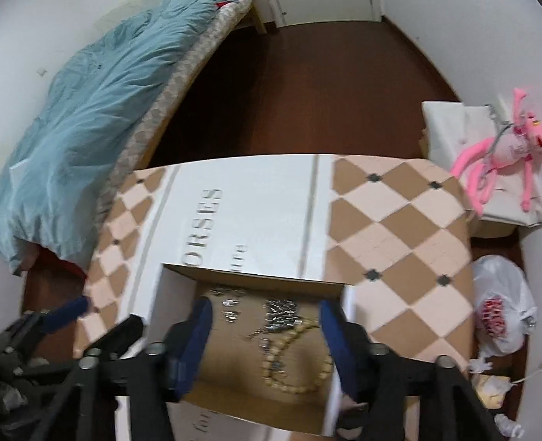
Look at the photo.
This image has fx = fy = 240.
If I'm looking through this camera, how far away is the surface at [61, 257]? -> The camera is separated from the surface at [61, 257] by 33.2cm.
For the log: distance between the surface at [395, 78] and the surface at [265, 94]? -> From the surface at [395, 78] to the surface at [265, 94] it is 72.8cm.
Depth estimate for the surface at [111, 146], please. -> The surface at [111, 146] appears at a camera distance of 43.3cm.
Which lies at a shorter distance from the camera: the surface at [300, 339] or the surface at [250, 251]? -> Between the surface at [300, 339] and the surface at [250, 251], the lens is nearest to the surface at [300, 339].
